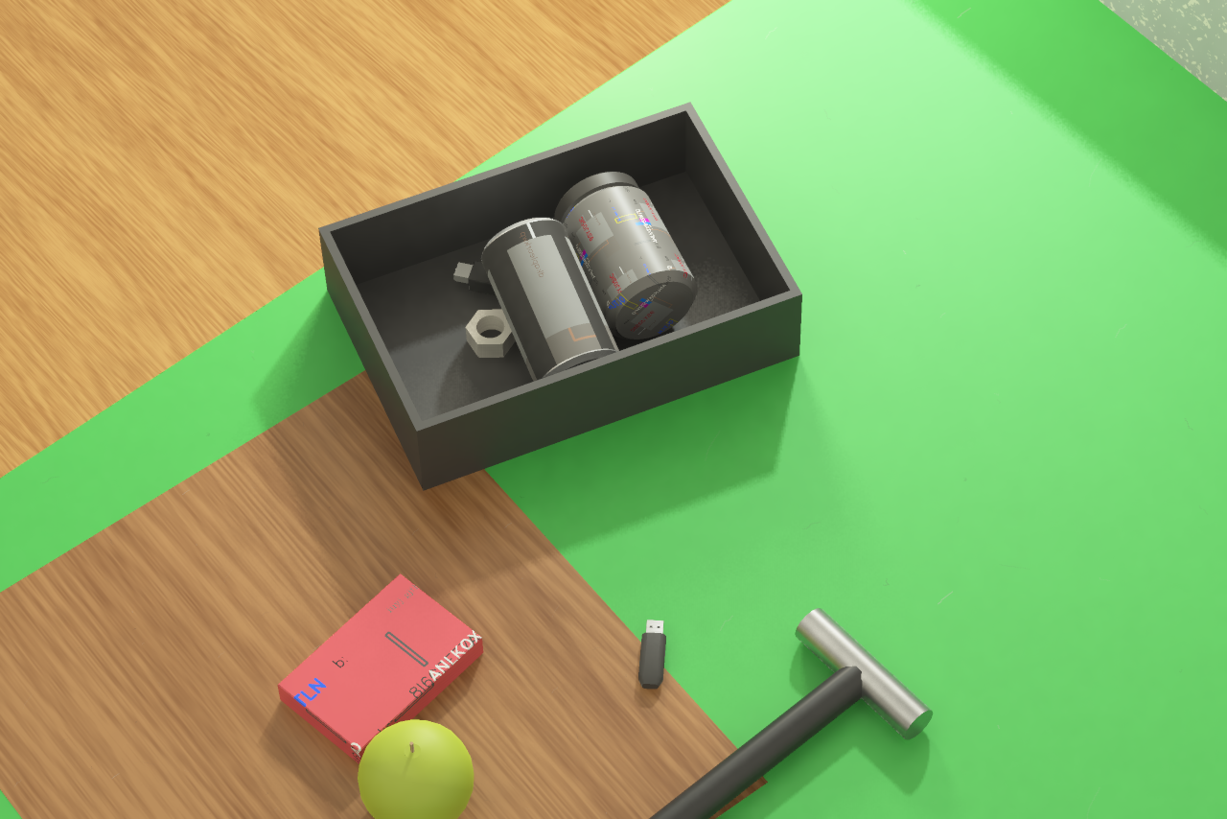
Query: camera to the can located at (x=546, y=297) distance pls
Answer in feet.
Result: Around 8.1 ft.
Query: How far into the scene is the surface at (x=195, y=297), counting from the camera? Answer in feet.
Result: Somewhere near 11.6 ft.
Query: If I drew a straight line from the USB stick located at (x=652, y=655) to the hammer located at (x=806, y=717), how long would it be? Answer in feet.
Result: 0.4 ft or so.
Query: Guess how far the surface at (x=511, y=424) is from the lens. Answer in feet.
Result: 8.0 ft, roughly.
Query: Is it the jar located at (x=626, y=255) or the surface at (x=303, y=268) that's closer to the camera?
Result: The jar located at (x=626, y=255) is closest.
